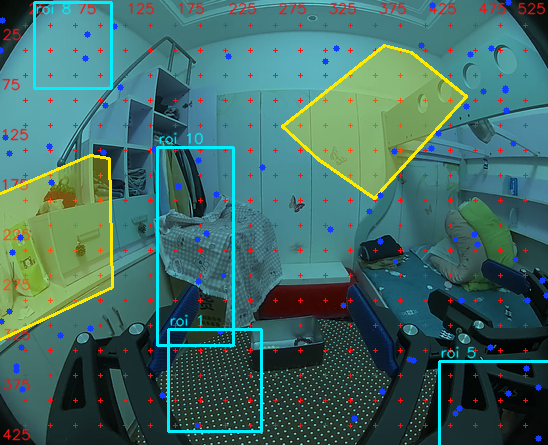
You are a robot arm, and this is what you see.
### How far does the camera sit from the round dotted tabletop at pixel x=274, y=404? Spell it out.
One foot.

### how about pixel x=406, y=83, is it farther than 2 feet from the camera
Yes.

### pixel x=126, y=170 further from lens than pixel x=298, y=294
No.

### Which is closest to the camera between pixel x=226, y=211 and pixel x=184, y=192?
Pixel x=184, y=192.

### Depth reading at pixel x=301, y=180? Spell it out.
Five feet.

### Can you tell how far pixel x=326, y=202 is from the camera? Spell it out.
Six feet.

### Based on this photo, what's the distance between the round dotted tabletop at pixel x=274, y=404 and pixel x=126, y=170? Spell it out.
Four feet.

